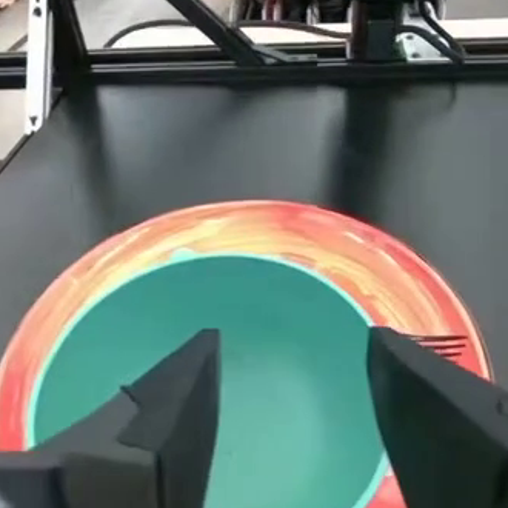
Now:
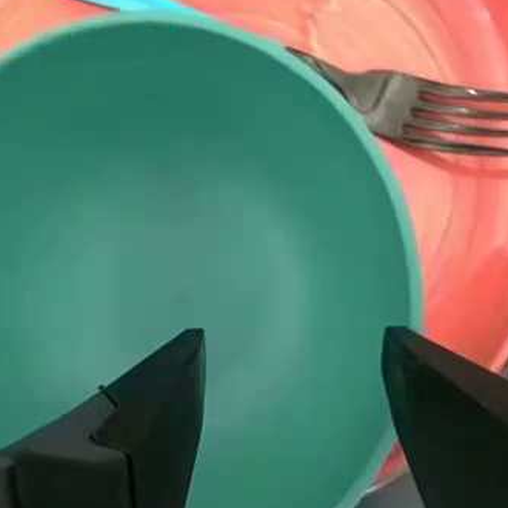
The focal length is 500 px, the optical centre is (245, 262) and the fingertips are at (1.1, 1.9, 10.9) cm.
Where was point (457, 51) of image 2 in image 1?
[414, 317]
